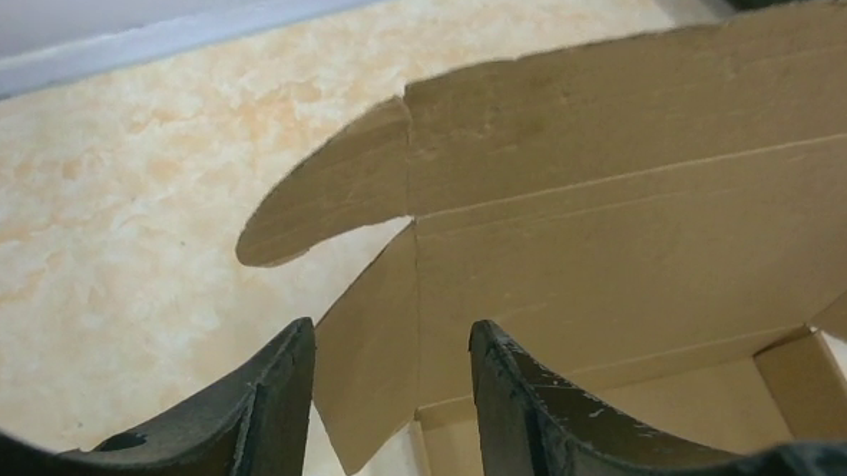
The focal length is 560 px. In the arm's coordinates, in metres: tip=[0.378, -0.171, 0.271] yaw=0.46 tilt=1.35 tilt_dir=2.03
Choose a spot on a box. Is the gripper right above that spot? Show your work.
Box: at (628, 201)
Going straight down, the gripper lands at: (395, 464)
Error right in the image ≈ 0.082 m
Error up in the image ≈ 0.060 m
Image right, in the arm's axes = (cos(yaw), sin(yaw)) = (cos(0.46), sin(0.46)) = (0.896, 0.444)
Image up, in the arm's axes = (-sin(yaw), cos(yaw)) = (-0.444, 0.896)
Move = error right × image right + error up × image up = 0.082 × (0.896, 0.444) + 0.060 × (-0.444, 0.896) = (0.047, 0.090) m
Target = tip + move = (0.378, -0.171) + (0.047, 0.090) = (0.425, -0.081) m
Distance to move = √(0.047² + 0.090²) = 0.102 m
Lined up (within 0.02 m)? 0.102 ≥ 0.02, so no
